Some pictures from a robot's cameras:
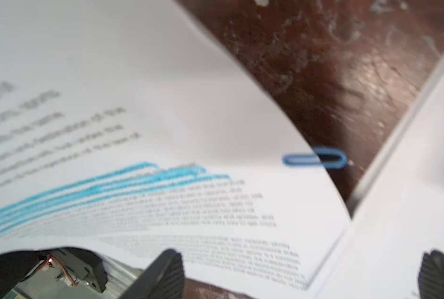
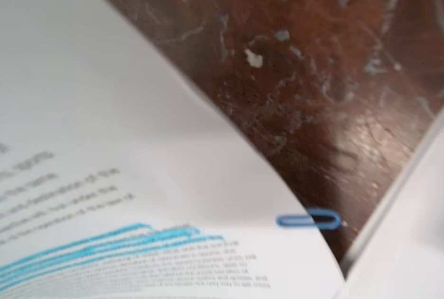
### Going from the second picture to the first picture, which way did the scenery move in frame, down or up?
up

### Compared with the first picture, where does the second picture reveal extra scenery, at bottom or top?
top

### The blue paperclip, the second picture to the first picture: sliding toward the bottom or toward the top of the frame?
toward the top

